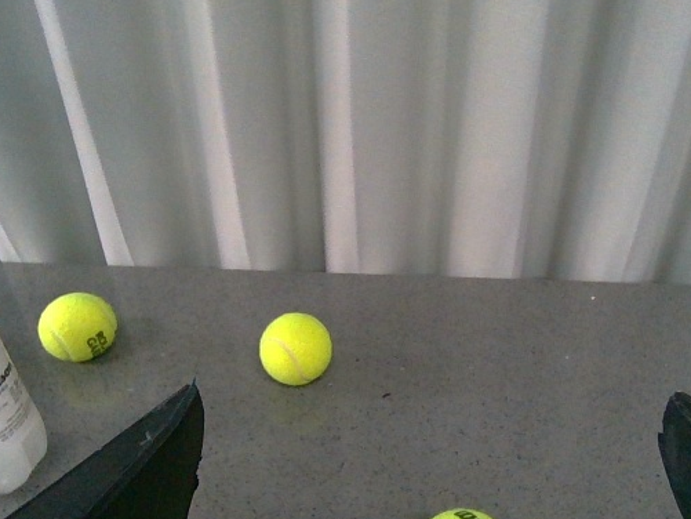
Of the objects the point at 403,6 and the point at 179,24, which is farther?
the point at 179,24

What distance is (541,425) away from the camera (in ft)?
1.555

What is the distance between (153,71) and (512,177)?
0.437 m

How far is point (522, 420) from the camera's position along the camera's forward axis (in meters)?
0.482

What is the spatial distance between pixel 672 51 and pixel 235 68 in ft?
1.511

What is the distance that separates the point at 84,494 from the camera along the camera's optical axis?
0.071 meters

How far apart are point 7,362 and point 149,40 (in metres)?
0.402

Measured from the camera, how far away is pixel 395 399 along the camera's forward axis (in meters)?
0.512

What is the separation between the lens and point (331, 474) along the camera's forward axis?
435 millimetres

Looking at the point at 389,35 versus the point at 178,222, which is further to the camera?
the point at 178,222

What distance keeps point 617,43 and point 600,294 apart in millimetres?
294

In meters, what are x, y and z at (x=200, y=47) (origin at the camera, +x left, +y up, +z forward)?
(0.155, 0.227, 0.607)

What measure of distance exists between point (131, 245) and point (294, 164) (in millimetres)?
248

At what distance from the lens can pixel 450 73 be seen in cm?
62.0

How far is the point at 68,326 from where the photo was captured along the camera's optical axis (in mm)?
546

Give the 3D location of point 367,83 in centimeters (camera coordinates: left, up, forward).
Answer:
(-2.5, 19.1, 60.5)

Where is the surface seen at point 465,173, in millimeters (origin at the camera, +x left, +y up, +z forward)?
(-145, 104, 661)

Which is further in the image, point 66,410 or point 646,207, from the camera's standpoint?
point 646,207

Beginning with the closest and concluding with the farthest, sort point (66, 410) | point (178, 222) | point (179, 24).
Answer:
point (66, 410), point (179, 24), point (178, 222)

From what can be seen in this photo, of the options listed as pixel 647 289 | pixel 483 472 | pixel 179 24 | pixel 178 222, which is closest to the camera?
pixel 483 472

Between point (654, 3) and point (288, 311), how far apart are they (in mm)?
509

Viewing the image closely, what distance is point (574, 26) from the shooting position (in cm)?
58.4

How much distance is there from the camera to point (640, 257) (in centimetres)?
69.1
